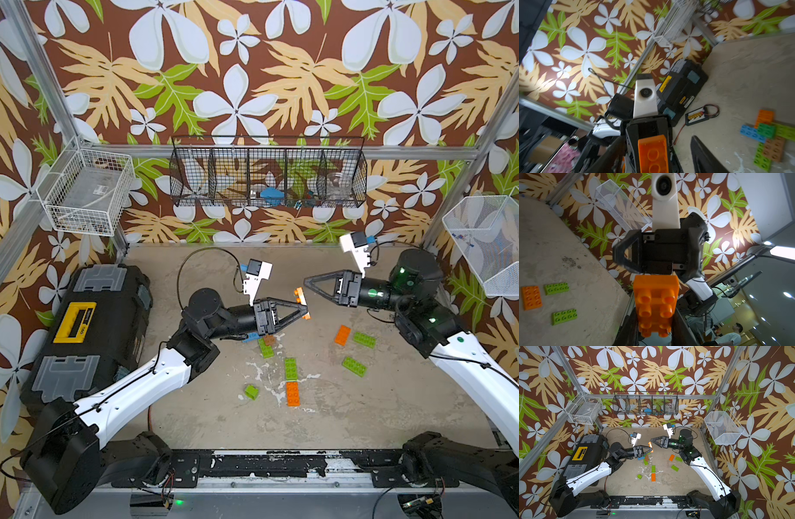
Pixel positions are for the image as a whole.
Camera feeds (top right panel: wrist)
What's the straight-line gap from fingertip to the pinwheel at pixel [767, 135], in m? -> 0.368 m from the fingertips.
